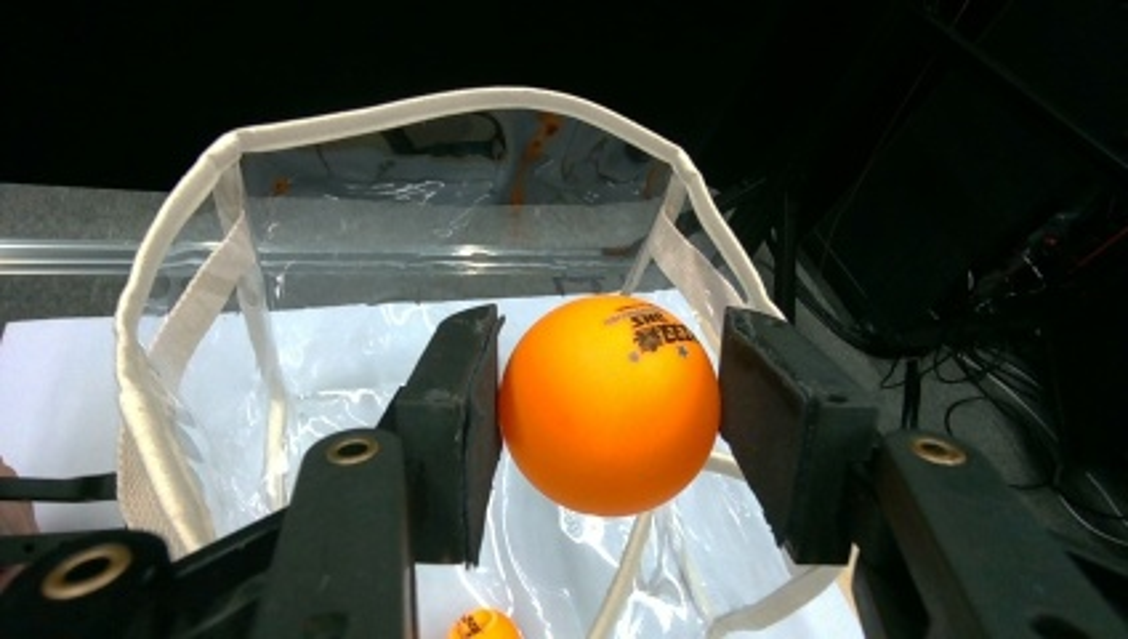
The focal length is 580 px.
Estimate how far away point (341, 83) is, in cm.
115.2
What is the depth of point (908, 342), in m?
1.473
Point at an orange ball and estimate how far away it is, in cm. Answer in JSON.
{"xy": [610, 403], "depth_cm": 7.7}
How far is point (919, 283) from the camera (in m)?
1.400
